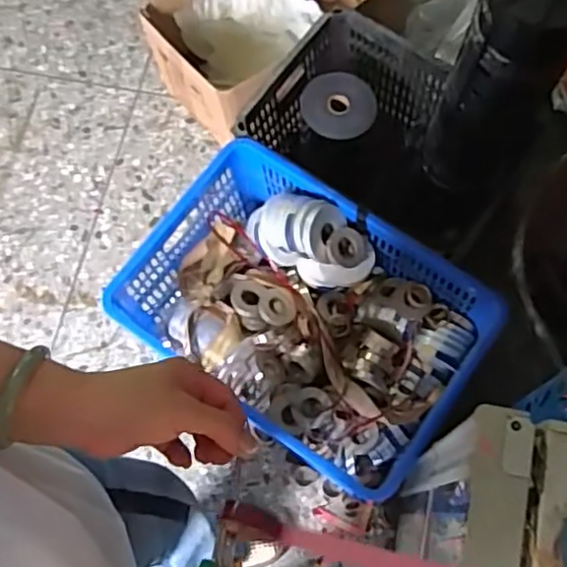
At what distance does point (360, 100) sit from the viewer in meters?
1.29

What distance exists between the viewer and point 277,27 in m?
1.65

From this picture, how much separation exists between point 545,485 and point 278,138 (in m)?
1.04

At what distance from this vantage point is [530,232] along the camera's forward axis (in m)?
1.36

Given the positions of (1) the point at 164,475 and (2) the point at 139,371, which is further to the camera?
(1) the point at 164,475

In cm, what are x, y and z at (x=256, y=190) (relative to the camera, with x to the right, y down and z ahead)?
(-5.0, -18.7, 136.5)

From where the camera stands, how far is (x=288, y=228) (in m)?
1.16

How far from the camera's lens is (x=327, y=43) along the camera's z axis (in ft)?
4.43

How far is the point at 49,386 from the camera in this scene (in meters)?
0.41

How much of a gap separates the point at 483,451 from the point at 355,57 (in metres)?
1.06

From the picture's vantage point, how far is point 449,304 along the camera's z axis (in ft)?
3.96

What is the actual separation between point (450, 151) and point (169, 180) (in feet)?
2.26

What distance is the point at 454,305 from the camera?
3.919 feet

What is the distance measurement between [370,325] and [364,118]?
15.94 inches

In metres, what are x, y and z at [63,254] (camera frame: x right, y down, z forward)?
(-0.494, -0.060, 1.533)

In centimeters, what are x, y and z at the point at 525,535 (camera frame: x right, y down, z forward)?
(19.8, 20.7, 50.3)

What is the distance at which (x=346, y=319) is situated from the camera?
4.133 ft

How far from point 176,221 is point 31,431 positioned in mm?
813

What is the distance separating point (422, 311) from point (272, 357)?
30.2 cm
